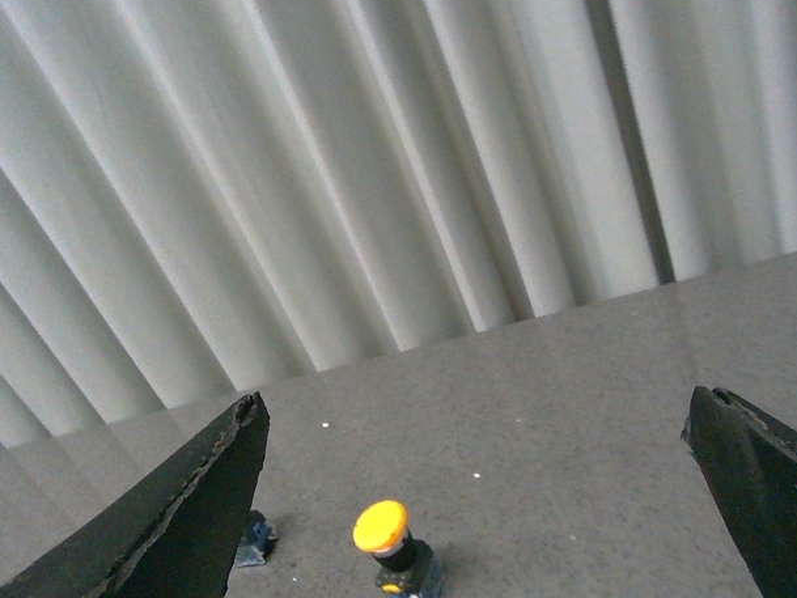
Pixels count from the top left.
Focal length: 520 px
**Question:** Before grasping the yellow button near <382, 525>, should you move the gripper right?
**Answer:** No.

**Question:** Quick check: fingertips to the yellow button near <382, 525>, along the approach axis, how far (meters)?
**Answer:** About 0.131 m.

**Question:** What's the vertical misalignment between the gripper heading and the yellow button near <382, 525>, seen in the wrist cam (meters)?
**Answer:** 0.220 m down.

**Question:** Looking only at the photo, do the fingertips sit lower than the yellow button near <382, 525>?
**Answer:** No.

